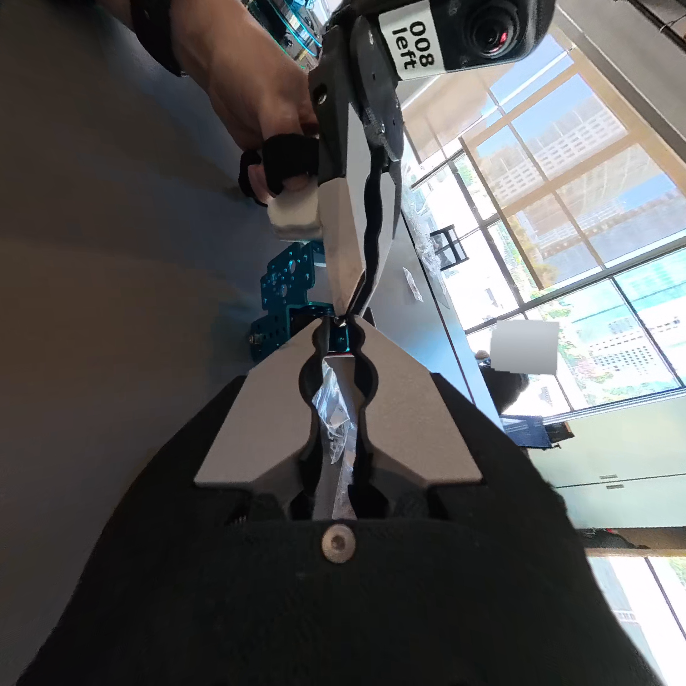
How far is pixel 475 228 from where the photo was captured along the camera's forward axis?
3740 mm

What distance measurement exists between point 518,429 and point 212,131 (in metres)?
2.801

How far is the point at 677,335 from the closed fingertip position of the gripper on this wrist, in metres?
3.745

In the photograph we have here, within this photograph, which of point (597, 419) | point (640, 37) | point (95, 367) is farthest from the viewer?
point (640, 37)

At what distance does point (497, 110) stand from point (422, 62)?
497.7cm

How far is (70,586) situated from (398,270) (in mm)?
474

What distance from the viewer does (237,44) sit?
165 millimetres

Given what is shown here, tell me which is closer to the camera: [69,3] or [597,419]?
[69,3]

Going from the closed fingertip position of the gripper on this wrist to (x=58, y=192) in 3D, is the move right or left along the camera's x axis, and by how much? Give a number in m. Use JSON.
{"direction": "left", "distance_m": 0.120}

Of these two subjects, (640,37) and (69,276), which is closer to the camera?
(69,276)

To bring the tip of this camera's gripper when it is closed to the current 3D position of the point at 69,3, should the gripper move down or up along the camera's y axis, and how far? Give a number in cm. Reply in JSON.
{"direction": "up", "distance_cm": 18.4}

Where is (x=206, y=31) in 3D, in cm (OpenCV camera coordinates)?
(-7.9, -18.1, 16.8)

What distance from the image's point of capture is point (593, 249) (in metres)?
2.947

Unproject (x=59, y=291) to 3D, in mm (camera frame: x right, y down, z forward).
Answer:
(-108, -20, 110)

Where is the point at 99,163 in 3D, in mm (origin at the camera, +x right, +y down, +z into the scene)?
(-121, -89, 143)

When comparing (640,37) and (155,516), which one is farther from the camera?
(640,37)

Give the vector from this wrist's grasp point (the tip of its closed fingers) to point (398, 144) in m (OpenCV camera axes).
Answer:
(0.038, -0.118, 0.037)

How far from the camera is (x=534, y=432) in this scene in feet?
7.522

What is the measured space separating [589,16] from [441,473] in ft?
17.196

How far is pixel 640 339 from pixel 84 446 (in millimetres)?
3808

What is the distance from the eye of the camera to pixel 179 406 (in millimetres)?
128

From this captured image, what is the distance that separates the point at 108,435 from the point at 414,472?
10.9 cm

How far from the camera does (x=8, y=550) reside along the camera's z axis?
7.9 cm

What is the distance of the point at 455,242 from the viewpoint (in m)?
2.777

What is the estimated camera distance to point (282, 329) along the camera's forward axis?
0.146 meters

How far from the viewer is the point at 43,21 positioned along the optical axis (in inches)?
5.88

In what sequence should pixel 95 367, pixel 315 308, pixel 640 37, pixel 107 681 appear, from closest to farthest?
pixel 107 681 < pixel 95 367 < pixel 315 308 < pixel 640 37
